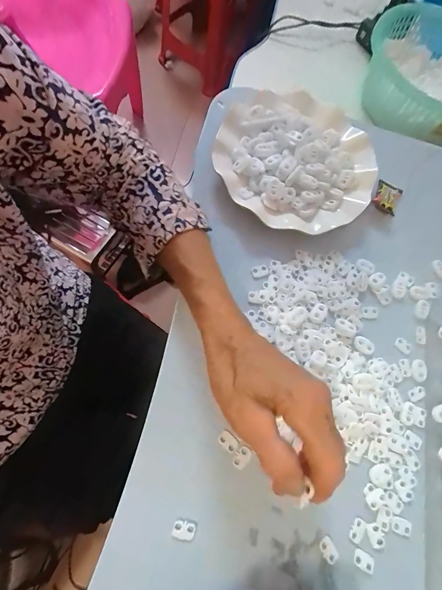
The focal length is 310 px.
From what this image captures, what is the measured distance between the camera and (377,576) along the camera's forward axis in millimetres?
255

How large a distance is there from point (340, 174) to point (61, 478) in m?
0.54

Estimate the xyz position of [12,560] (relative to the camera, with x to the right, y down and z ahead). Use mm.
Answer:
(-359, 457, 530)

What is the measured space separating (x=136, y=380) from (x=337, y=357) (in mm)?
321

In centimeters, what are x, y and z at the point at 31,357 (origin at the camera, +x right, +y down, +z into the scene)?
(-21.5, 7.1, 34.9)

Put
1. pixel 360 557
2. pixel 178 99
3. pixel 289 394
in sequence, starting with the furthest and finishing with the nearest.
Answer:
pixel 178 99
pixel 360 557
pixel 289 394

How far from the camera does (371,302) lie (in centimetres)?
33.4

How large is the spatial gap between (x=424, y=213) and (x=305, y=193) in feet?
0.52

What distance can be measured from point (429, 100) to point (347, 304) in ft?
1.12

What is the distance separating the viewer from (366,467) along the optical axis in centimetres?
28.2

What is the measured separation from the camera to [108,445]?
1.538 ft

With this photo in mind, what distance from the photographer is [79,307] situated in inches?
16.38

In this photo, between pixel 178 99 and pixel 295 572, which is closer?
pixel 295 572

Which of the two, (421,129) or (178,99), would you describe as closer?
(421,129)

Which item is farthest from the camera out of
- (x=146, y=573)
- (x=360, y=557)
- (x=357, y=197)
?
(x=357, y=197)

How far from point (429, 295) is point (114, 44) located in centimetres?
123.4

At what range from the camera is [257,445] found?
0.610ft

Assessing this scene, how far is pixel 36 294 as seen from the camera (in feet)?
1.06

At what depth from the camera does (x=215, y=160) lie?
1.097ft

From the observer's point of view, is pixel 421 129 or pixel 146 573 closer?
pixel 146 573

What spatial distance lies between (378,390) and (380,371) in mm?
20

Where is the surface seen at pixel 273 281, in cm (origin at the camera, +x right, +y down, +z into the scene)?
(5.6, -1.4, 32.5)

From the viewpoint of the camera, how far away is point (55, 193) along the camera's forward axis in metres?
0.28
